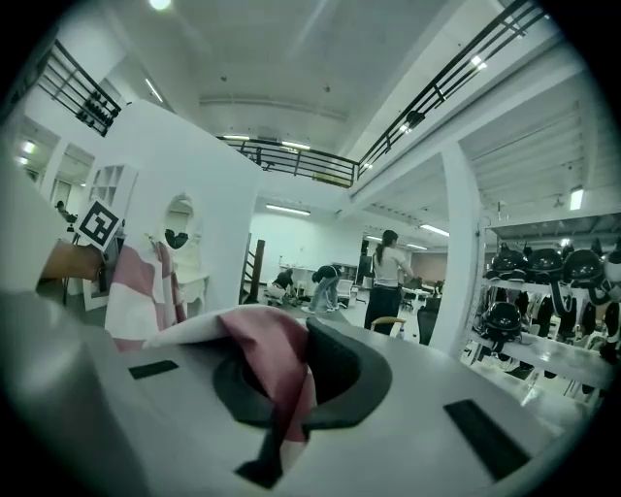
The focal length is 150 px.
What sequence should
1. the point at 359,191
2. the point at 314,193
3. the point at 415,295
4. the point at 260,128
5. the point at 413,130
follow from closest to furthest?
the point at 413,130
the point at 359,191
the point at 314,193
the point at 415,295
the point at 260,128

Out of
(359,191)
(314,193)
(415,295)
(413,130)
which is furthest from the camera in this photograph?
(415,295)

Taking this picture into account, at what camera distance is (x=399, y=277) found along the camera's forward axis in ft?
4.822

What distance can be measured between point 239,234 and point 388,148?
115.68 inches

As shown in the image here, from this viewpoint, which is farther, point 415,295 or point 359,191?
point 415,295

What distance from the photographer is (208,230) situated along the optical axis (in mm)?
1451

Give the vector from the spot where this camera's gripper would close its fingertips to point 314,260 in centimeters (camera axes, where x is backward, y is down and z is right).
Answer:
(-440.4, 44.2, 24.9)

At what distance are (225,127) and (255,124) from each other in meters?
1.610

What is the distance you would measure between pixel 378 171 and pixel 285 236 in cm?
304.0

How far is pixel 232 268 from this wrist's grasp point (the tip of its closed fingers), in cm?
163.4

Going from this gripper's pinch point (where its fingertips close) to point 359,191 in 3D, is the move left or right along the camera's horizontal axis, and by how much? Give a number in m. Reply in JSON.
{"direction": "right", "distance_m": 1.122}

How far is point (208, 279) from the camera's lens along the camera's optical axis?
143.1cm

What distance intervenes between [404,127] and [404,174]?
1.249m

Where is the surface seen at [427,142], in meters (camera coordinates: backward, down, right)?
(-1.183, -1.156, 1.358)

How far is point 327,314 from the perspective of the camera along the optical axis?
9.744ft

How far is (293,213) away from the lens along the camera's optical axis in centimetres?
446.8

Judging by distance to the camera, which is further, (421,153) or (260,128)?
(260,128)

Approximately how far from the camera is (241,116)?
4.663m

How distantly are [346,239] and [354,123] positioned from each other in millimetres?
3783

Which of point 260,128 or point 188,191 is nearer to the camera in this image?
point 188,191

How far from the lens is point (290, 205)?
4.394 meters

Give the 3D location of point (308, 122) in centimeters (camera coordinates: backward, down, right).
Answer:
(-481.5, -477.3, 4.4)

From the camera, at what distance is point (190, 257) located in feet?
4.585

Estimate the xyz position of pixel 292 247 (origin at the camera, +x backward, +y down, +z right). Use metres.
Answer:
(-4.401, 0.073, -0.434)

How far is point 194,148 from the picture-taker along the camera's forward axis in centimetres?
140.6

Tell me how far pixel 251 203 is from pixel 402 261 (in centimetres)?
178.7

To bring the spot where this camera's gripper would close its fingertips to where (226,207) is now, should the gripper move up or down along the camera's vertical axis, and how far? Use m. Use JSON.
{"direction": "up", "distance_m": 0.470}
